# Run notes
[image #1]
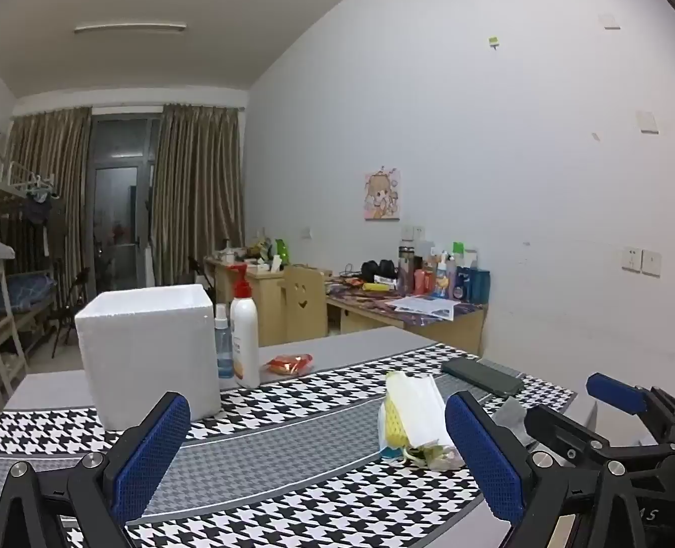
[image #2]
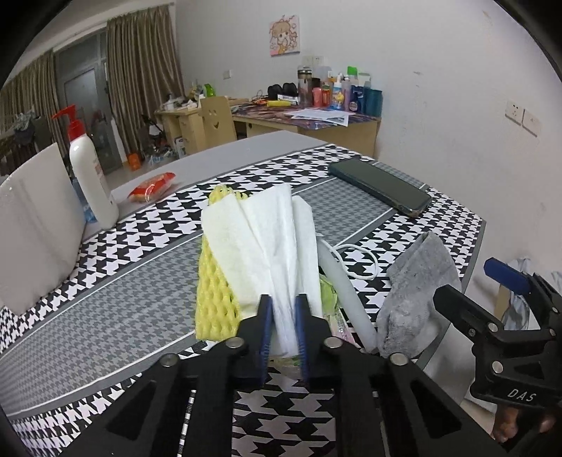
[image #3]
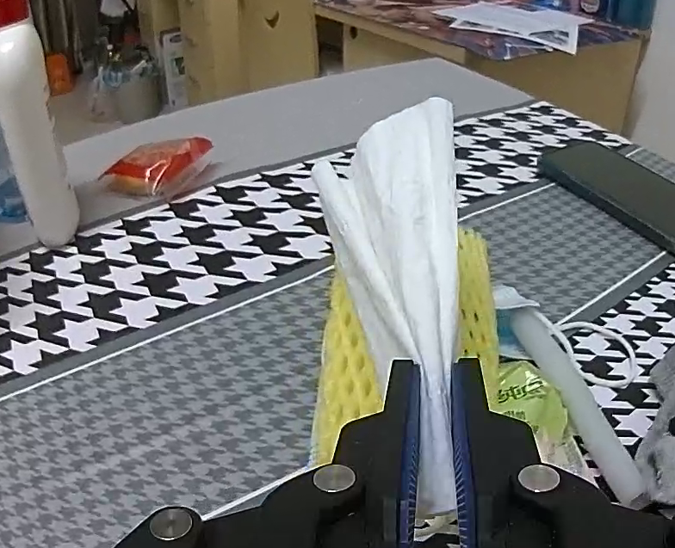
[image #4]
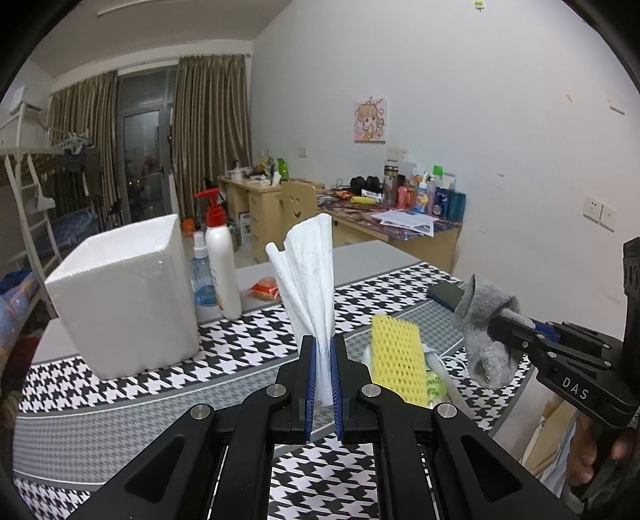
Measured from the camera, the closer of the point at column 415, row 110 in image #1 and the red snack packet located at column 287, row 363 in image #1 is the red snack packet located at column 287, row 363 in image #1.
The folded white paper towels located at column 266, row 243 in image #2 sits 136 millimetres from the camera.
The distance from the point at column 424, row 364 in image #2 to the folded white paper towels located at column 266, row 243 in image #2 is 147 millimetres.
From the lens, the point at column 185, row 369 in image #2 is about 64 millimetres away.
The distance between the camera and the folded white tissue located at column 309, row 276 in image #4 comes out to 139 millimetres.
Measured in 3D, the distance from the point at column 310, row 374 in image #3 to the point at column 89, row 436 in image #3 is 109 millimetres.
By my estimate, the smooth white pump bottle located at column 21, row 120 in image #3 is 271 millimetres from the camera.
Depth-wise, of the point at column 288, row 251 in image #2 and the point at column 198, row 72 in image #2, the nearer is the point at column 288, row 251 in image #2.
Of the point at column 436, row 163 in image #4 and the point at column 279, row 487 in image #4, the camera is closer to the point at column 279, row 487 in image #4.
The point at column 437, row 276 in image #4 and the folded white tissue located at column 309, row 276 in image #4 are 478 millimetres apart.
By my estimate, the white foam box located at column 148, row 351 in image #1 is 307 millimetres from the camera.
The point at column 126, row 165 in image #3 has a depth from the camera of 370 millimetres.
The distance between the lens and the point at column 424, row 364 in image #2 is 117 millimetres.
